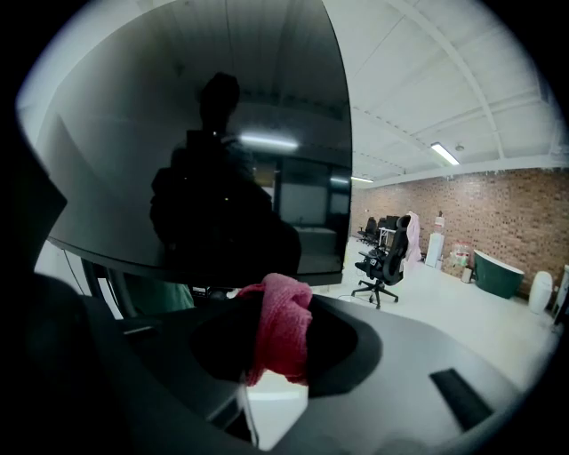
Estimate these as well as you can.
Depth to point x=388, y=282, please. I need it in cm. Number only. 132.9
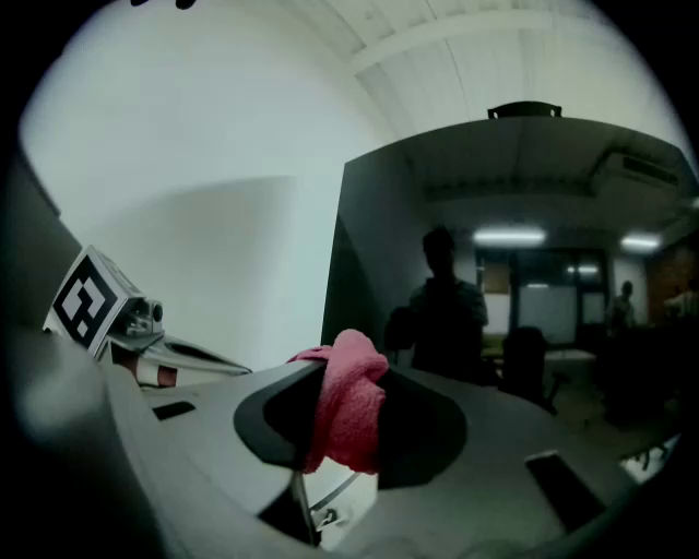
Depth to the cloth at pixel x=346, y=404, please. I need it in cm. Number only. 7.9
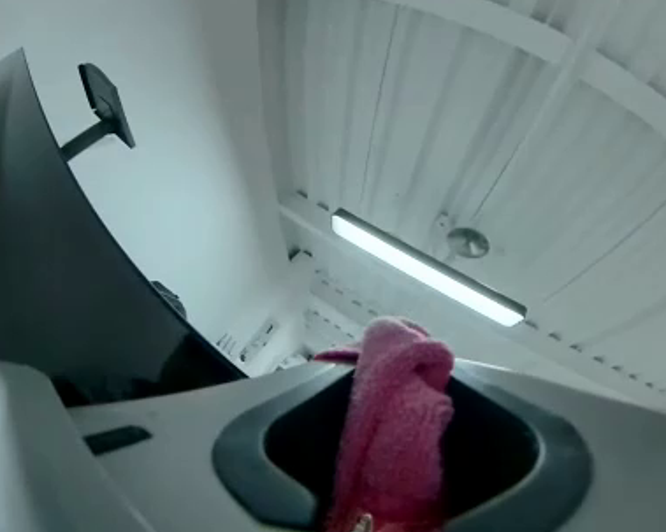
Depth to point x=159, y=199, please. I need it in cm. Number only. 136.9
